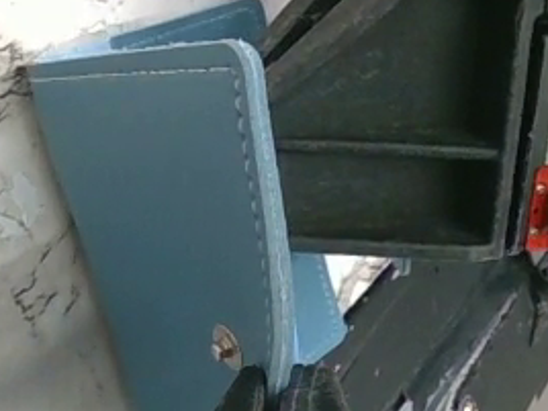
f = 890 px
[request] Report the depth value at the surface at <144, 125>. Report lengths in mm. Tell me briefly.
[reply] The surface at <144, 125> sits 158 mm from the camera.
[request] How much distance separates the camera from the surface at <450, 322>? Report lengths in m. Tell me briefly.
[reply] The surface at <450, 322> has a depth from the camera of 0.347 m.
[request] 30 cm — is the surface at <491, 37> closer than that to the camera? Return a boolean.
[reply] True
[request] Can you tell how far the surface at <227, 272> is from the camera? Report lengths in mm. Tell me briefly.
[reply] From the lens, the surface at <227, 272> is about 154 mm away.
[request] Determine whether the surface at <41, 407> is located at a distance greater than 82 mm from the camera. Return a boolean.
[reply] True
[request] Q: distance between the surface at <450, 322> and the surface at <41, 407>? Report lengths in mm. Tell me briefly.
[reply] The real-world distance between the surface at <450, 322> and the surface at <41, 407> is approximately 197 mm.
